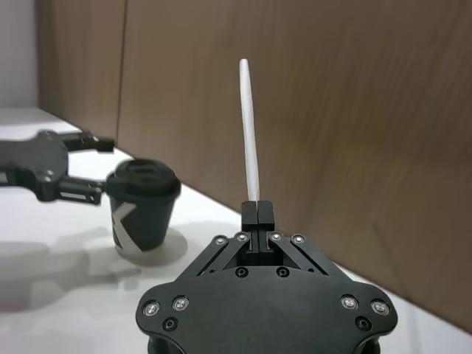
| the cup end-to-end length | 12 cm. |
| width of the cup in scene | 8 cm. |
